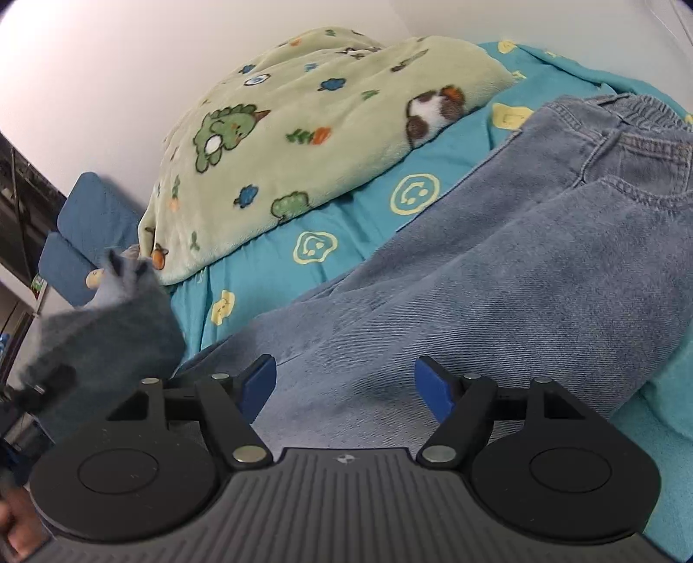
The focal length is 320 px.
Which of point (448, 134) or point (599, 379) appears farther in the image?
point (448, 134)

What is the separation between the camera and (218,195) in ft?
1.87

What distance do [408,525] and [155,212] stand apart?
93.1cm

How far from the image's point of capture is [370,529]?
3.8cm

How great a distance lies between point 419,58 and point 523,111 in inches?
8.88

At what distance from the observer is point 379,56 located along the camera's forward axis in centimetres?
56.5

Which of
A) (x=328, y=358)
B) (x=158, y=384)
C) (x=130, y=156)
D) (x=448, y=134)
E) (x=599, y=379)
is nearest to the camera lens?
(x=158, y=384)

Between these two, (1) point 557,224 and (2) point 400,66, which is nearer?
(1) point 557,224

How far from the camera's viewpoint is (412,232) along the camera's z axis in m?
0.25

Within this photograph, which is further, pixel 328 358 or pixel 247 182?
pixel 247 182

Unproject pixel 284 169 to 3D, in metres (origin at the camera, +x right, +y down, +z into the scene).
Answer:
(-0.108, -0.190, 0.511)

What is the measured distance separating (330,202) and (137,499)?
485 millimetres

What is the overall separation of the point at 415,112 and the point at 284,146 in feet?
0.78

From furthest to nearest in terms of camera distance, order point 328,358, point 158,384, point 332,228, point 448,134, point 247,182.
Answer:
point 247,182 > point 332,228 > point 448,134 > point 328,358 > point 158,384

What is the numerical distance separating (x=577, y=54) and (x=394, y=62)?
35.5cm

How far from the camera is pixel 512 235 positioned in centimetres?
17.0

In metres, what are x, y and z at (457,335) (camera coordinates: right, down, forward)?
(0.058, 0.028, 0.164)

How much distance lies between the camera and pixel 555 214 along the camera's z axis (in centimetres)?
15.6

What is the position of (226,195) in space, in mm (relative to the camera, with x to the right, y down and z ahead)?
(-230, -166, 562)

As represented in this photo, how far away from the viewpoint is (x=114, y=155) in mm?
940

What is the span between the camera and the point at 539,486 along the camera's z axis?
0.139 ft

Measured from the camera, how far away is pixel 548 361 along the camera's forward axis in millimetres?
131

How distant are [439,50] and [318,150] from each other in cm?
27.5
